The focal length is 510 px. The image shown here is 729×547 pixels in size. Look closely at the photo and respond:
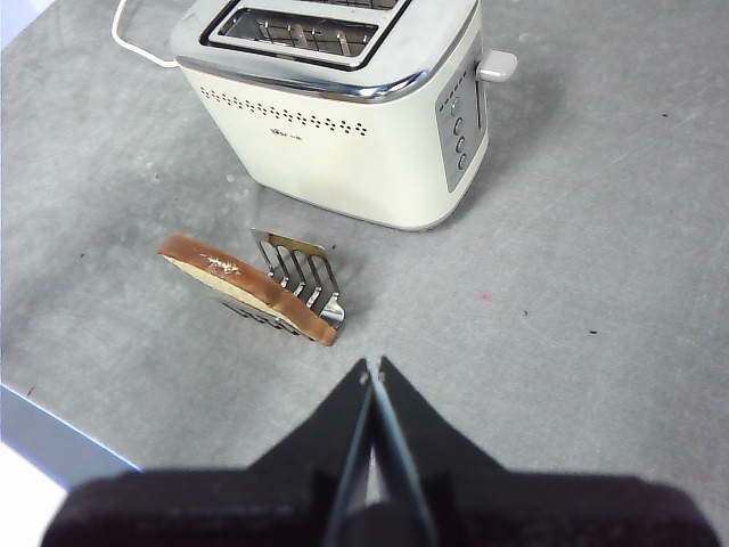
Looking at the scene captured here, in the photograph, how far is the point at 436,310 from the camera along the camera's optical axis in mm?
455

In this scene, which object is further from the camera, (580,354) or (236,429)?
(236,429)

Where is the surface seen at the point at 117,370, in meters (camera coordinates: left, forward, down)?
(0.247, 0.499, 0.096)

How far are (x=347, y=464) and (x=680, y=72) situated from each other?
0.59m

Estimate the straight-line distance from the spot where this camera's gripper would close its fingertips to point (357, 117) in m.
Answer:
0.28

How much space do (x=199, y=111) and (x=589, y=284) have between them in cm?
52.4

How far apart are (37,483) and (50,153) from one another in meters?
0.45

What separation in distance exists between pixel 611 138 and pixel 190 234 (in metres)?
0.45

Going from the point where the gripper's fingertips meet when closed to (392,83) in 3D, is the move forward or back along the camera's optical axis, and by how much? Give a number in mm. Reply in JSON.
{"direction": "forward", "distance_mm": 224}

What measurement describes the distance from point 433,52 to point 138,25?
67.2 centimetres

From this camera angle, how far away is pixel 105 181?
0.65 m

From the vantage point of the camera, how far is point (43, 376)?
515 mm

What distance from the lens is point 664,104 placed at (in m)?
0.51

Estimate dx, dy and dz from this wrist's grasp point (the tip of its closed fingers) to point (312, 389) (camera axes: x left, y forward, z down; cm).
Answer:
(5.4, 32.1, 7.2)

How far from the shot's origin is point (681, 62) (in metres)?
0.53

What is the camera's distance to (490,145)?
0.54m

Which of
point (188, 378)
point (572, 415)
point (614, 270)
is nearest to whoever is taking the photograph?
point (572, 415)

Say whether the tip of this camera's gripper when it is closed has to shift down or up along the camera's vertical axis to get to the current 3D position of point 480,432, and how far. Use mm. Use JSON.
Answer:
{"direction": "down", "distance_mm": 94}

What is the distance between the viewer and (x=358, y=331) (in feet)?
1.52

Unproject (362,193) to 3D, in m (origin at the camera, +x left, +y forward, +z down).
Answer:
(0.010, 0.456, -0.070)

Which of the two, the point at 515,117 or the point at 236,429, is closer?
the point at 236,429

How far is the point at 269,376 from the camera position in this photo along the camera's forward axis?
1.507 feet

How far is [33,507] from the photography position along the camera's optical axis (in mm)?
451

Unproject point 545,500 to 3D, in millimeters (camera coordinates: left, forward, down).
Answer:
(-18, 54, 24)

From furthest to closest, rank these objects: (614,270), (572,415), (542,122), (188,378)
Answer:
(542,122) > (188,378) > (614,270) > (572,415)

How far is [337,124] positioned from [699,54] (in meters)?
0.41
